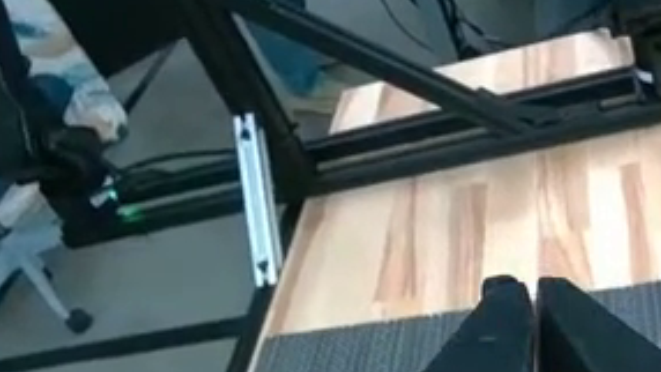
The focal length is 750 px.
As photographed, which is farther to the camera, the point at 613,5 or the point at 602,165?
the point at 602,165

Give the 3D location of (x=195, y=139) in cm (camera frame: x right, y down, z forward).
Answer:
(-47.8, -17.0, 290.4)

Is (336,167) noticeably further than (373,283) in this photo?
Yes

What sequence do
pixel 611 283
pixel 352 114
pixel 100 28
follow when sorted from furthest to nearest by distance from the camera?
pixel 100 28
pixel 352 114
pixel 611 283

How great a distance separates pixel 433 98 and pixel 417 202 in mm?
96

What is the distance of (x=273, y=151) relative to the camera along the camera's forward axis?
72.1cm

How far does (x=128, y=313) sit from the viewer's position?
2.258m

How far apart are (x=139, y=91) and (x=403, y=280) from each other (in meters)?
3.065

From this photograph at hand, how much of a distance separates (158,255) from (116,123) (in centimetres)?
102.9

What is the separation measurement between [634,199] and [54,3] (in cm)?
317.2

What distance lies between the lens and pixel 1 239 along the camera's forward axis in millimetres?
2497

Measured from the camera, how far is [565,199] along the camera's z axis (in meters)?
0.596

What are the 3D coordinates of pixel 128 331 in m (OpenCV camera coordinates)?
(-0.536, 0.397, 2.187)

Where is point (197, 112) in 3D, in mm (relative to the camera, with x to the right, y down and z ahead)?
(-501, -290, 3099)

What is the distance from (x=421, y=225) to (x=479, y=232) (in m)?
0.058

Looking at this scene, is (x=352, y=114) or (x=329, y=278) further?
(x=352, y=114)

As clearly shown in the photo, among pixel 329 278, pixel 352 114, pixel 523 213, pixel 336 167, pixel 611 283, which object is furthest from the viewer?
pixel 352 114

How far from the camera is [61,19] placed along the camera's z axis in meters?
3.193

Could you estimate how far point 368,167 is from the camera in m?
0.724

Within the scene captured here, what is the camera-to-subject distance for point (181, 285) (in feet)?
7.421

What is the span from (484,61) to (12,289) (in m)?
2.202

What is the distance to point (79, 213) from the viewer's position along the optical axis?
83.6 centimetres

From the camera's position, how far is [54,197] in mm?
824
